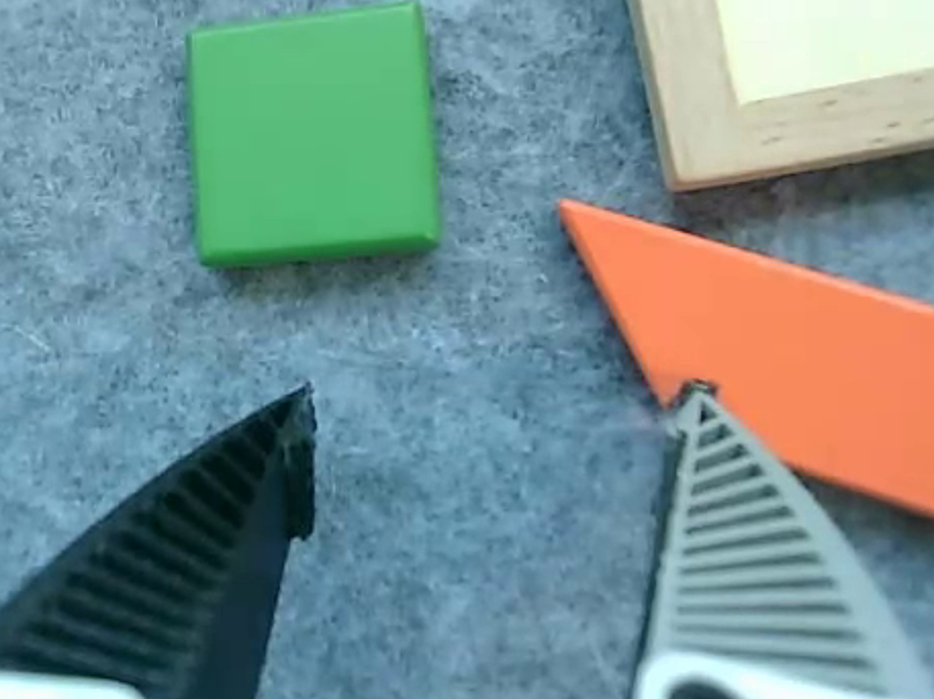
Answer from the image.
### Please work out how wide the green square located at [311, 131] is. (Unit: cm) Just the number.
3.5

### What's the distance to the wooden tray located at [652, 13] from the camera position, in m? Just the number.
0.125

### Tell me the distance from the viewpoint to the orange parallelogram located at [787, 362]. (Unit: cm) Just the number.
11.8

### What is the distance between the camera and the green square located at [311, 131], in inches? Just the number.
5.1

